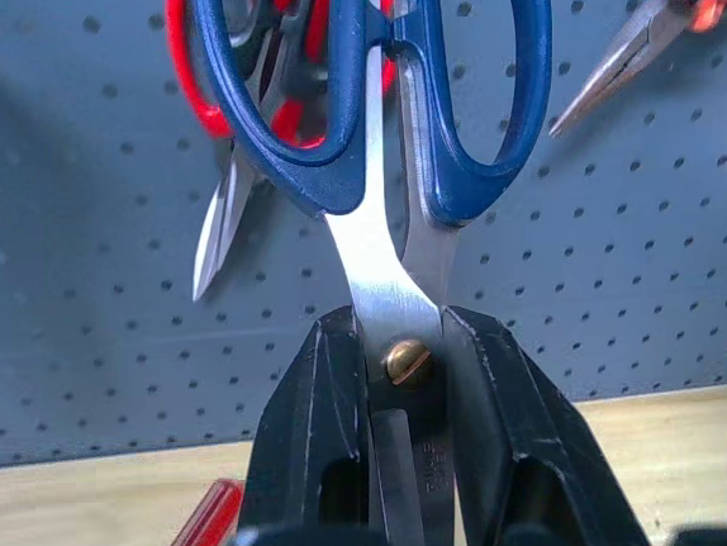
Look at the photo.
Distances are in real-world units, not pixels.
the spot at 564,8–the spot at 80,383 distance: 12.6 in.
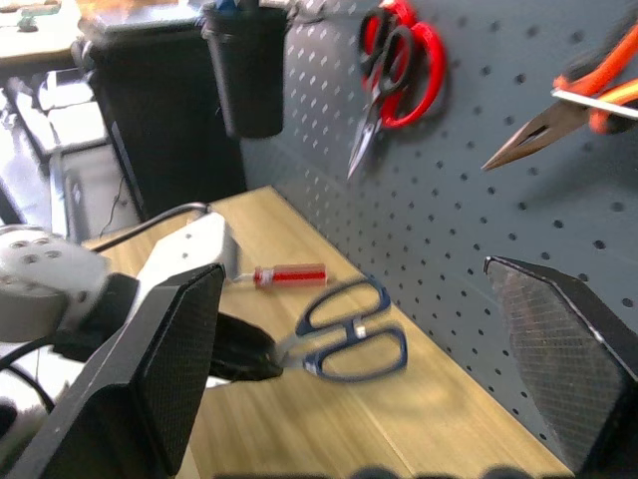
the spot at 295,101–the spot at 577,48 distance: 12.9 in.
